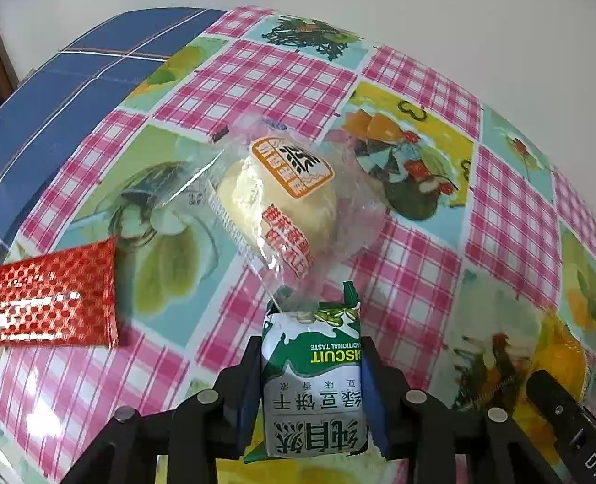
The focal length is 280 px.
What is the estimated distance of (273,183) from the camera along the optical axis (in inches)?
3.81

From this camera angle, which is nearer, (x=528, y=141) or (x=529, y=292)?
(x=529, y=292)

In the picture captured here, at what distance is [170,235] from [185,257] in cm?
1.7

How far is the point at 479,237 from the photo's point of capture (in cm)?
17.2

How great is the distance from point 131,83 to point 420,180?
0.262m

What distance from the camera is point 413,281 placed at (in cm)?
15.4

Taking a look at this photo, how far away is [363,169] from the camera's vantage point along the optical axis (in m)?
0.177

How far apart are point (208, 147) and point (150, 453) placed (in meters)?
0.167

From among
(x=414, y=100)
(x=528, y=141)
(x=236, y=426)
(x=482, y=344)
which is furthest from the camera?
(x=528, y=141)

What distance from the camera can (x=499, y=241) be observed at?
17.3cm

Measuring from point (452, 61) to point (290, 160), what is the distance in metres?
0.265

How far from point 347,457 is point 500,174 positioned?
0.249 meters

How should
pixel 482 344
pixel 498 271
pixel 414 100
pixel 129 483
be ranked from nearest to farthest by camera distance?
pixel 129 483 → pixel 482 344 → pixel 498 271 → pixel 414 100

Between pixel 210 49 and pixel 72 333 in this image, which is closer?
pixel 72 333

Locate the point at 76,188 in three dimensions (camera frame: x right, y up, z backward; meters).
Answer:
(-0.153, 0.042, -0.148)

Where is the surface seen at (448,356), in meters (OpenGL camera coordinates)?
(0.089, -0.065, -0.138)

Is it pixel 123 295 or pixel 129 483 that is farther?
pixel 123 295

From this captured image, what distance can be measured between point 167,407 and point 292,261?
0.313 feet

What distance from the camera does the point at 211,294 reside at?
135 mm

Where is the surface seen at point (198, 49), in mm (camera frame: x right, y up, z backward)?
(-96, 188, -213)

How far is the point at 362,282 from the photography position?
5.88 inches

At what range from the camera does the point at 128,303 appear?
0.125 m

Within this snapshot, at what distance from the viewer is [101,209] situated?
14.5 centimetres
